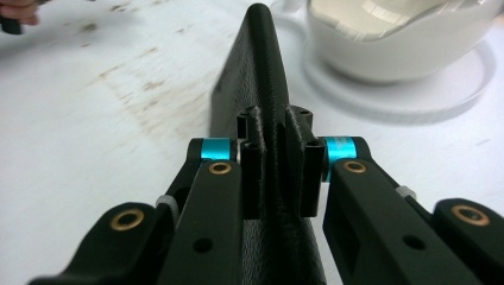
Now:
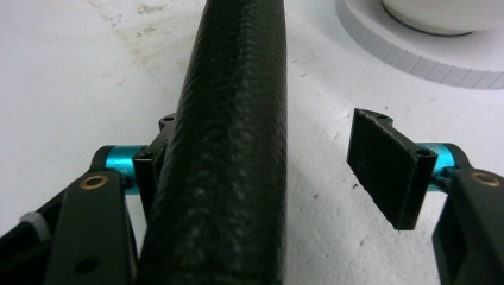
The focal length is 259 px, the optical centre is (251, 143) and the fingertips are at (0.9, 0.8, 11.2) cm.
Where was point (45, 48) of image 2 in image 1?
[77, 127]
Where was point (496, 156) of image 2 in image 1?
[427, 183]
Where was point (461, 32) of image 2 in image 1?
[390, 83]
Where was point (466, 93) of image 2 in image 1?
[404, 130]
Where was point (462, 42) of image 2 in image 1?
[394, 90]
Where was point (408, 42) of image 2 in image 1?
[352, 92]
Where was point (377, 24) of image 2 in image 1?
[329, 80]
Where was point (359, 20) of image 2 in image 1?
[315, 78]
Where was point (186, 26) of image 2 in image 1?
[180, 97]
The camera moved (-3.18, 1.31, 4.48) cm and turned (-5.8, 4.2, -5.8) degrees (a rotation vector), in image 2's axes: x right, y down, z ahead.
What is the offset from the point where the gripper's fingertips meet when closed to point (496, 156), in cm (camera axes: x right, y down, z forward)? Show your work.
Same point in image 1: (427, 183)
Lens distortion: small
Without the rotation = (427, 183) rotated by (5.8, -4.2, 5.8) degrees = (395, 171)
Disparity in x = 395 − 496 = -101 px
Pixels from centre = 395 − 251 = 144 px
Depth = (focal length × move right − pixels from centre × move ahead) / disparity = (259 × (-3.18) − 144 × 4.48) / (-101) = (-823.62 − 645.12) / (-101) = -1468.74 / (-101) = 14.5 cm
Right of the camera ≈ 13.9 cm
Down from the camera ≈ 0.7 cm
Offset = (right, down, depth) − fingertips = (13.9, 0.7, 14.5) − (0.9, 0.8, 11.2) = (13.0, -0.1, 3.3) cm
Would closing now pinch that exact spot? no
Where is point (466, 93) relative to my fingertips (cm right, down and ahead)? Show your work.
Same point in image 1: (404, 130)
Lens distortion: small
Without the rotation = (404, 130) rotated by (5.8, -4.2, 5.8) degrees = (382, 119)
Disparity in x = 382 − 466 = -84 px
Pixels from centre = 382 − 251 = 131 px
Depth = (focal length × move right − pixels from centre × move ahead) / disparity = (259 × (-3.18) − 131 × 4.48) / (-84) = (-823.62 − 586.88) / (-84) = -1410.5 / (-84) = 16.8 cm
Right of the camera ≈ 14.2 cm
Down from the camera ≈ -3.3 cm
Offset = (right, down, depth) − fingertips = (14.2, -3.3, 16.8) − (0.9, 0.8, 11.2) = (13.3, -4.1, 5.6) cm
Would closing now pinch that exact spot? no
